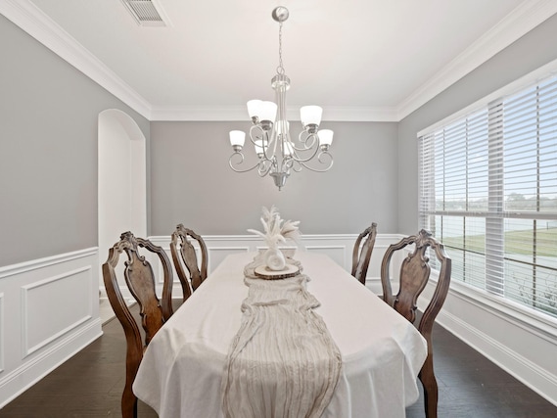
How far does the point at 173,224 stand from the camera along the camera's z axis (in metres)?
3.81

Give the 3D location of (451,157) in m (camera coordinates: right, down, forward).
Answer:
(1.75, -0.52, 2.78)

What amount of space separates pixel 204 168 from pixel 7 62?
85.3 inches

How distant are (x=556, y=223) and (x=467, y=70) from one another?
1.51 metres

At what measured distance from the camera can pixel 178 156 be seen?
379cm

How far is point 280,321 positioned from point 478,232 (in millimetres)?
2192

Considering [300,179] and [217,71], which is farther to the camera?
[300,179]

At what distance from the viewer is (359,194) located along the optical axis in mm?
3871

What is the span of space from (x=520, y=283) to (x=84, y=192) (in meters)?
3.64

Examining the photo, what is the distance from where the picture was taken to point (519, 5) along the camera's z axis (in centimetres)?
185

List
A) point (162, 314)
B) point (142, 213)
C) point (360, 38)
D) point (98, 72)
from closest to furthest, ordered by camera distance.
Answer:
point (162, 314) → point (360, 38) → point (98, 72) → point (142, 213)

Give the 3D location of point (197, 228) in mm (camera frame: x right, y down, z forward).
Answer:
(-1117, 268, 3799)

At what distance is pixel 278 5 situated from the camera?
1818 mm

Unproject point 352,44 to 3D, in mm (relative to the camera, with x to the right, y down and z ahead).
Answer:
(610, -1348, 2262)

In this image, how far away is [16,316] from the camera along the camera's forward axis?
1.87 m

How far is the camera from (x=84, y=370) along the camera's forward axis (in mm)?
2132

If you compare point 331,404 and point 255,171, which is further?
point 255,171

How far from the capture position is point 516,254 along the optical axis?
2.07 metres

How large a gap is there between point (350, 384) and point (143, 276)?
1072mm

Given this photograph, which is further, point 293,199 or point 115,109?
point 293,199

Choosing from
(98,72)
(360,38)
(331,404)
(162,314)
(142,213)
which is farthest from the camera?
(142,213)

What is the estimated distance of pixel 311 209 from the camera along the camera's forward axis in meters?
3.87

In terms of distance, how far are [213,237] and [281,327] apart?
9.20 ft
